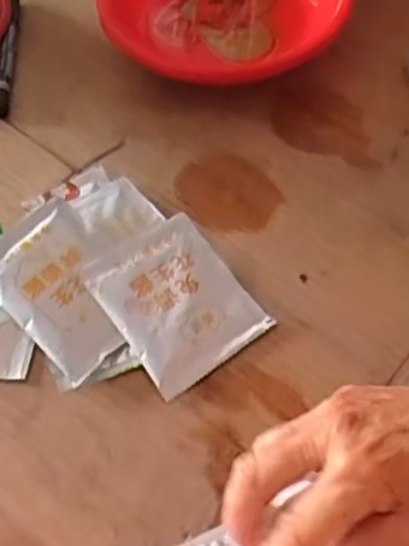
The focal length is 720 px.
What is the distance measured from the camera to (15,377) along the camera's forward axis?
42.5 cm

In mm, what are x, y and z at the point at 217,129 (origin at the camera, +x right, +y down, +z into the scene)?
(9, -104, 510)

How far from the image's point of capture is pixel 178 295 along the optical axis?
0.433 metres

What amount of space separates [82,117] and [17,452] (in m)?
0.247

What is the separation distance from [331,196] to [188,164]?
102 millimetres

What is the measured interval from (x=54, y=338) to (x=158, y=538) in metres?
0.123

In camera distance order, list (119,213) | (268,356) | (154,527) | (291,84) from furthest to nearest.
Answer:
(291,84) > (119,213) > (268,356) > (154,527)

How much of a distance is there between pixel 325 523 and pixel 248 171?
0.846ft

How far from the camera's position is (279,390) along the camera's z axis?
41.5 cm

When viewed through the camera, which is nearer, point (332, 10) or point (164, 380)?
point (164, 380)

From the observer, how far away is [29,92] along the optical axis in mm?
548

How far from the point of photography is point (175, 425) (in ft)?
1.334

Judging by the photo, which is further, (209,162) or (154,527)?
(209,162)

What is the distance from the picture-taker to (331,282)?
0.452 meters

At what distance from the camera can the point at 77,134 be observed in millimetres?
521

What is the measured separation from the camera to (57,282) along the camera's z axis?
0.434m

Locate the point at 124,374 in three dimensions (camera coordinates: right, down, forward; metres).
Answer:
(-0.046, 0.058, 0.422)

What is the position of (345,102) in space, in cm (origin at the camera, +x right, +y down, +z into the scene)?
(10.5, -12.6, 51.9)

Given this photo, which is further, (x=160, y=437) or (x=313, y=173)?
(x=313, y=173)

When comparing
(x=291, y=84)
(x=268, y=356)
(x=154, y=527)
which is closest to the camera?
(x=154, y=527)

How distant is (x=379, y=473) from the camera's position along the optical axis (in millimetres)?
294

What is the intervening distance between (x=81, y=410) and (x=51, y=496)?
4.7 centimetres

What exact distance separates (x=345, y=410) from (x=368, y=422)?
0.013 meters
